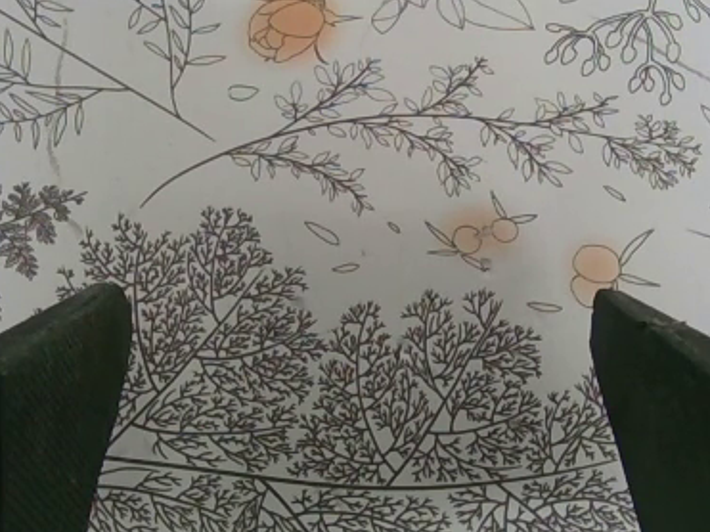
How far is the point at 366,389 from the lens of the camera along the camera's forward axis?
0.552 feet

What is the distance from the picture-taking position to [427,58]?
180 mm

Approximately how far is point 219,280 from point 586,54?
0.105 meters

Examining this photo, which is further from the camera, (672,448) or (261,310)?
(261,310)

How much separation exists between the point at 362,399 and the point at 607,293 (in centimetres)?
5.8

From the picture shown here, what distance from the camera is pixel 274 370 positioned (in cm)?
16.8

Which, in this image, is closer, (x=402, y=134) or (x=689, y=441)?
(x=689, y=441)

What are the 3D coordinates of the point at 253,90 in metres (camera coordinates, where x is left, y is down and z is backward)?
(0.024, -0.042, -0.177)

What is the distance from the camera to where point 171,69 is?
17.7 cm

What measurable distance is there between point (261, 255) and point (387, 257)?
29mm

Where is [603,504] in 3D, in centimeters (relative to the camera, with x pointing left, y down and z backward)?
(-5.4, 5.1, -16.7)

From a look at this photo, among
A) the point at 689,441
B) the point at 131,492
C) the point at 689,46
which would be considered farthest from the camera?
the point at 689,46

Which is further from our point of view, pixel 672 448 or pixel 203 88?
pixel 203 88

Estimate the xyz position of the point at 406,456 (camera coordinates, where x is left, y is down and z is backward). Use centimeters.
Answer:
(-1.1, 4.1, -16.6)

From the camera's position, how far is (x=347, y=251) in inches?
6.79

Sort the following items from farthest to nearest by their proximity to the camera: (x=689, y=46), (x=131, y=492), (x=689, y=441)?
(x=689, y=46) > (x=131, y=492) > (x=689, y=441)

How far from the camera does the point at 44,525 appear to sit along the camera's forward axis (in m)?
0.114

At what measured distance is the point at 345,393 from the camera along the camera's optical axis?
0.168m

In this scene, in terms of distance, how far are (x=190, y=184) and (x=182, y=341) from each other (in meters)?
0.036

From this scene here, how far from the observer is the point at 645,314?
12.6 cm

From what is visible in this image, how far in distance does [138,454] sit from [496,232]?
0.094 metres

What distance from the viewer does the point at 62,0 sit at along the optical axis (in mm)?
179
